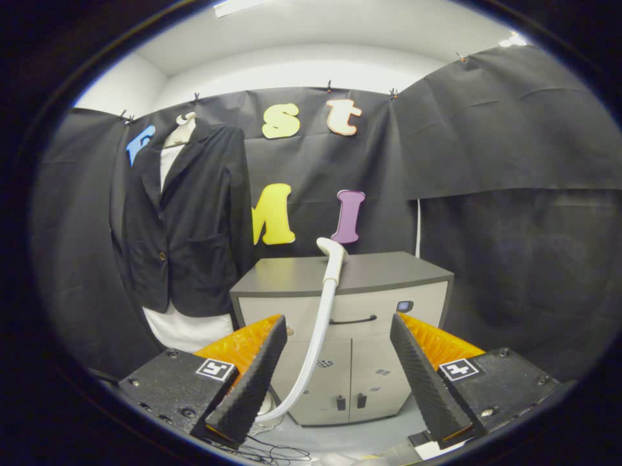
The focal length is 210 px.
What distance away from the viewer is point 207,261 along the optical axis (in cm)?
48.7

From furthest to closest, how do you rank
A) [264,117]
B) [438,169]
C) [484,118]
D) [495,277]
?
[264,117]
[438,169]
[495,277]
[484,118]

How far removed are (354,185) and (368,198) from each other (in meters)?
0.10

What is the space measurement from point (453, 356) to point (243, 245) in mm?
558

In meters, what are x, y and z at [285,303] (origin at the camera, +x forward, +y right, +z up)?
(0.425, -0.058, -0.170)

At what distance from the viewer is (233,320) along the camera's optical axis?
0.48 meters

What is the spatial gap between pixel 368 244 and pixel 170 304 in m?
0.91

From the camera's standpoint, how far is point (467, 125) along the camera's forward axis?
0.50 meters

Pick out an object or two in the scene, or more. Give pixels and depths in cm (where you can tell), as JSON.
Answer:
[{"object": "pale hose", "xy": [310, 362]}, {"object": "grey cabinet", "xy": [375, 323], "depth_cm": 46.1}, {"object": "dark jacket", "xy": [187, 226], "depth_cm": 47.2}, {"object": "white shirt", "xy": [181, 327], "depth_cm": 47.0}, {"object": "floor", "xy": [349, 439]}, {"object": "garment steamer", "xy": [332, 255], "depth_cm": 51.8}]

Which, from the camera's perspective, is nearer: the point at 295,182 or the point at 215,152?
the point at 215,152

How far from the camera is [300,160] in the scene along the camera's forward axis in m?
0.95

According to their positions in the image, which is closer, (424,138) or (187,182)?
(187,182)

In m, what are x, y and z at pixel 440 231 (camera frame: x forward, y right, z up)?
(0.815, 0.570, 0.014)

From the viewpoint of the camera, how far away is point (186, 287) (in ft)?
1.53

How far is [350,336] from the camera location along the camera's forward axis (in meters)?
0.46

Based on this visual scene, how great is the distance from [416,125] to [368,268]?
0.81 m

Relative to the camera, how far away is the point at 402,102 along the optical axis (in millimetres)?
847

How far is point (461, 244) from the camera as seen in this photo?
693mm
